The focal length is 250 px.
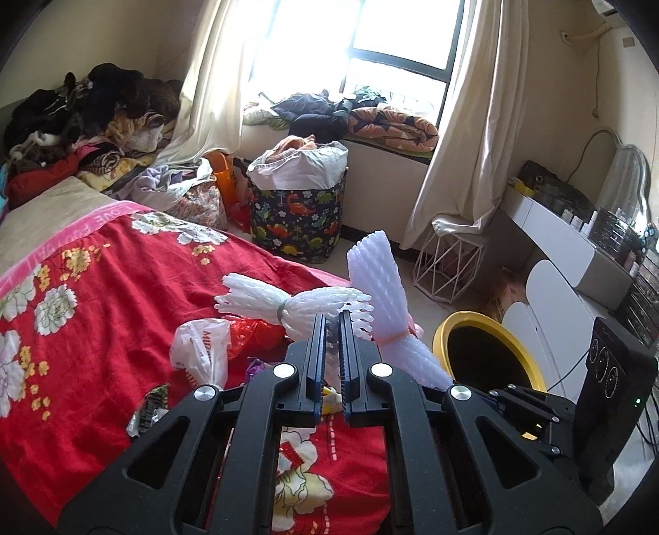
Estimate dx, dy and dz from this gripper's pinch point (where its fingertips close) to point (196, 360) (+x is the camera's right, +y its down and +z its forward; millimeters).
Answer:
(-131, 63, 83)

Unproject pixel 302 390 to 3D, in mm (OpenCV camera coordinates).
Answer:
(-8, 41, 74)

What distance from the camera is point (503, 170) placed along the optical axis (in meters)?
1.023

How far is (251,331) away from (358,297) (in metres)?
0.178

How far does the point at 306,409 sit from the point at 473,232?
4.141 ft

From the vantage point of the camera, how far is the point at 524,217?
2.844ft

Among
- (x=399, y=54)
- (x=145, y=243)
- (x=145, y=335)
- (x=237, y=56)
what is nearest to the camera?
(x=145, y=335)

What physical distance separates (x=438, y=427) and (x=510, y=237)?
1.609 meters

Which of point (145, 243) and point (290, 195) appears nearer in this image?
point (145, 243)

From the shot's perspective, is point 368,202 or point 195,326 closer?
point 195,326

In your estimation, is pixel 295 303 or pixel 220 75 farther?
pixel 220 75

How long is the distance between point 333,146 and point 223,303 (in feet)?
4.316

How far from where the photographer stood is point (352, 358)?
0.086 metres

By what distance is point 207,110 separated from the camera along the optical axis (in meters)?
1.289

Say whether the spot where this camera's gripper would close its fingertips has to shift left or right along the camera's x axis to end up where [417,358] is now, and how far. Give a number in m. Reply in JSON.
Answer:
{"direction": "right", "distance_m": 0.064}

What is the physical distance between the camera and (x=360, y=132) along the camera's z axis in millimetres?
1339

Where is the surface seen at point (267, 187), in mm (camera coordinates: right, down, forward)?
(-288, -351, 1126)

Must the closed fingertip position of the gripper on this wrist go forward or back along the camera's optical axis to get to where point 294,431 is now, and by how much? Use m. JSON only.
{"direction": "forward", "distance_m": 0.087}

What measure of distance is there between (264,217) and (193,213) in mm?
389

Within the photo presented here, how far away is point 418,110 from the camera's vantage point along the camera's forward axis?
51.10 inches

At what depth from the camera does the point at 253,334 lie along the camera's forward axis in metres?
0.280

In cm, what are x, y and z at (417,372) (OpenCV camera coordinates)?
(6.3, 7.8, 16.1)

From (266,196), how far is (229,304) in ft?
3.569

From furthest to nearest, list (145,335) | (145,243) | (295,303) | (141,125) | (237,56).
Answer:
(237,56)
(141,125)
(145,243)
(145,335)
(295,303)

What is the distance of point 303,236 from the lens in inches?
50.14

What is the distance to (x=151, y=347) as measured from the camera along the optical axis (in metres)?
0.236

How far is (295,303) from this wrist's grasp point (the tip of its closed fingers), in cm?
3.7
